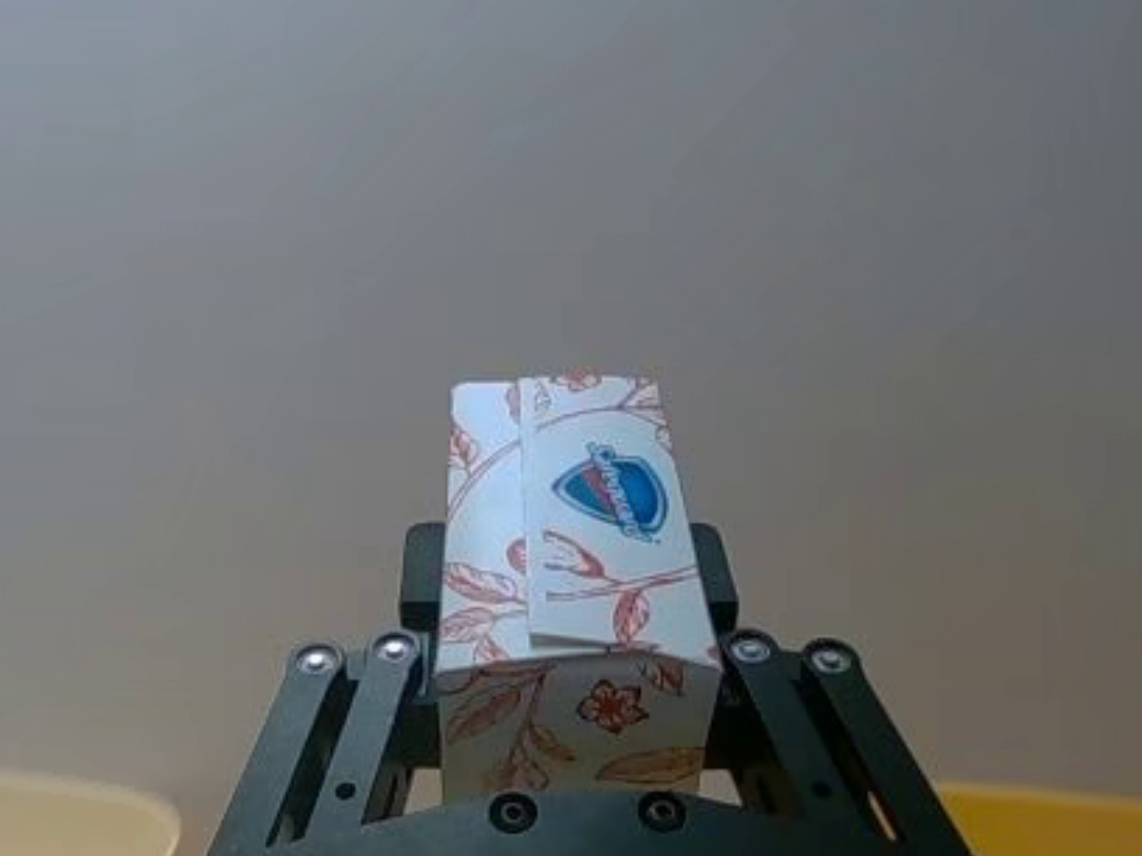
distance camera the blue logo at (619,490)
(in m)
0.157 m.

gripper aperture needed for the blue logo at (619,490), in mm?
14 mm.

